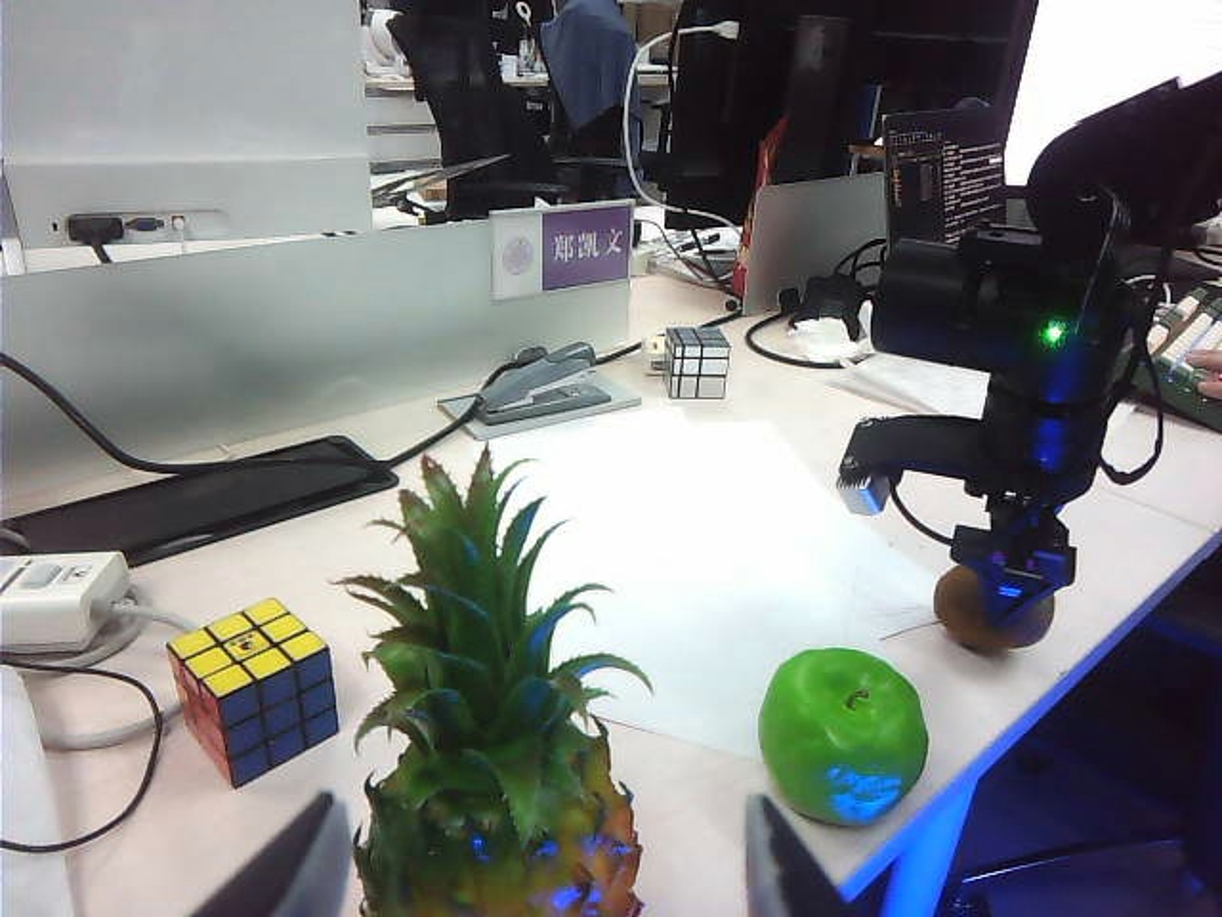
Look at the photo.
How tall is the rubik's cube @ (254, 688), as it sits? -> around 0.059 m
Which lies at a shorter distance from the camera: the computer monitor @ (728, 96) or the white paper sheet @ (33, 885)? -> the white paper sheet
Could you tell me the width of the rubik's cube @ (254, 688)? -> around 0.079 m
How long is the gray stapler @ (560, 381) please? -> around 0.120 m
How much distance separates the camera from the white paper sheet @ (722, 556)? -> around 0.630 m
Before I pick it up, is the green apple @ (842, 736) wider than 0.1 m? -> no
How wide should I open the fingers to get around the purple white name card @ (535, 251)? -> around 0.082 m
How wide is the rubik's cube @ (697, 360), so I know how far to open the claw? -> around 0.062 m
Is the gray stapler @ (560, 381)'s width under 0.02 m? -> no
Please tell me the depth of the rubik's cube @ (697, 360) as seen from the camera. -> around 0.873 m
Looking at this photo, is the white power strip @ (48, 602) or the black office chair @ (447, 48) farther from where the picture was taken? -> the black office chair
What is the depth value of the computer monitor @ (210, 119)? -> around 0.779 m
